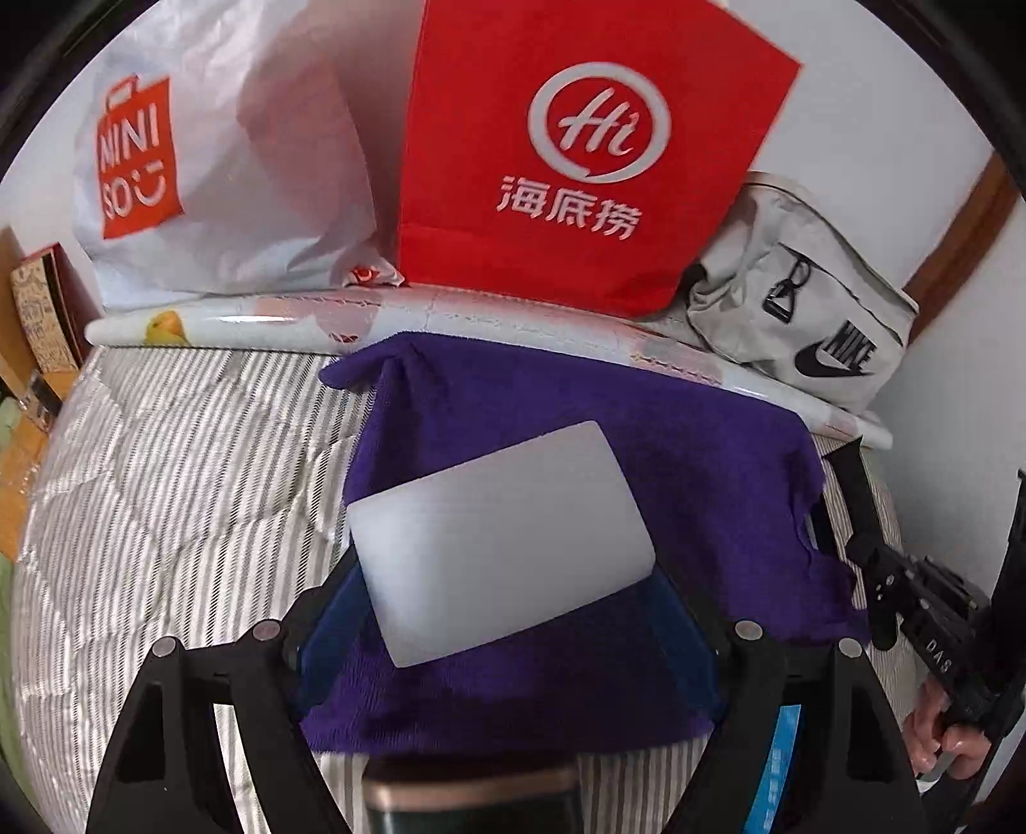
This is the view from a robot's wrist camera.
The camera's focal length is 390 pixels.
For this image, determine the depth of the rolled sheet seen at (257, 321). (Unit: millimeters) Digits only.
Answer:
201
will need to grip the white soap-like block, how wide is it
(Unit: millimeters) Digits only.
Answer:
50
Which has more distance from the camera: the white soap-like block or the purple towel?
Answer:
purple towel
